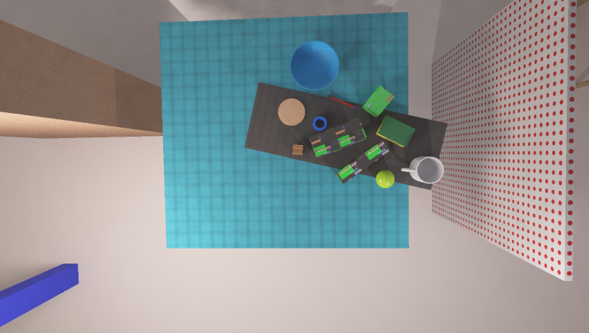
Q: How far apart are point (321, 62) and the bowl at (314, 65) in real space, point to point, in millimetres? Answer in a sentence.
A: The straight-line distance between point (321, 62) and the bowl at (314, 65) is 25 millimetres.
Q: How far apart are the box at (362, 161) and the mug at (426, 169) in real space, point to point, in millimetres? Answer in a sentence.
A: The straight-line distance between the box at (362, 161) and the mug at (426, 169) is 224 millimetres.
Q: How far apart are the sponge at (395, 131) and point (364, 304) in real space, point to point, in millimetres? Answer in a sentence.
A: The straight-line distance between the sponge at (395, 131) and point (364, 304) is 1228 millimetres.
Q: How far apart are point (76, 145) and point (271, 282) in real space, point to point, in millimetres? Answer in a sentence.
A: The straight-line distance between point (76, 145) and point (271, 282) is 1410 millimetres.
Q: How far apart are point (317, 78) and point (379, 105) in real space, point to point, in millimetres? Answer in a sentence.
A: The straight-line distance between point (317, 78) and point (379, 105) is 233 millimetres.
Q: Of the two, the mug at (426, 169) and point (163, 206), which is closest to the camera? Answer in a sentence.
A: For the mug at (426, 169) versus point (163, 206), closer to the camera is the mug at (426, 169).
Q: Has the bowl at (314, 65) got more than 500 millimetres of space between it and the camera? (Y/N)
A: Y
